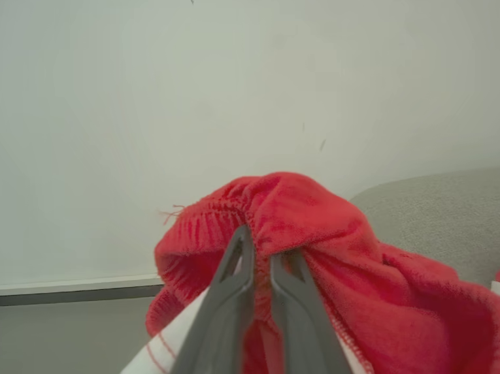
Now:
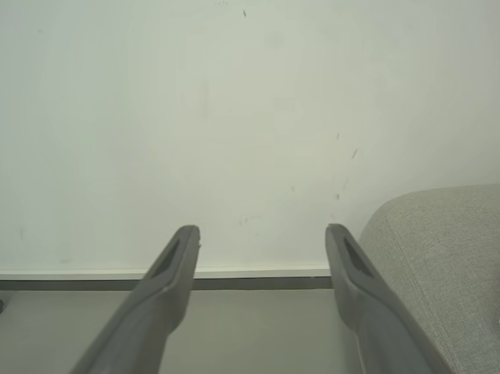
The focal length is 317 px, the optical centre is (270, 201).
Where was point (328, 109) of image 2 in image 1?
[290, 99]
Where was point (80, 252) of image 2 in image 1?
[43, 264]
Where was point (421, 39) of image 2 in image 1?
[383, 19]
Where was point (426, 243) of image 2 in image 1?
[393, 240]
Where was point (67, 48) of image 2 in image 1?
[1, 47]
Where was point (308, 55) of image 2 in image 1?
[264, 41]
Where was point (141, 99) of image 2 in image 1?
[88, 98]
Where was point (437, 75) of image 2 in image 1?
[402, 57]
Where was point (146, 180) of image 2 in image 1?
[104, 185]
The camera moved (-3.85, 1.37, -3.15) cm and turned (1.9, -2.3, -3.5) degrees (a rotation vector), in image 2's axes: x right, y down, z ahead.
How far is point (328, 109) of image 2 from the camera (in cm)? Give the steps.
Same point in image 1: (290, 99)
Lens distortion: small
Without the rotation = (290, 99) rotated by (-1.9, 2.3, 3.5) degrees = (308, 112)
Parallax in x = 308 - 328 = -20 px
Pixels from centre = 308 - 270 = 38 px
Depth = (focal length · move right - pixels from centre · move ahead) / parallax = (317 · (-3.85) - 38 · (-3.15)) / (-20) = (-1220.45 - (-119.7)) / (-20) = -1100.75 / (-20) = 55.0 cm
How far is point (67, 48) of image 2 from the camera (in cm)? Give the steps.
Same point in image 1: (1, 47)
Lens distortion: too large to triangulate
Depth ≈ 54.6 cm
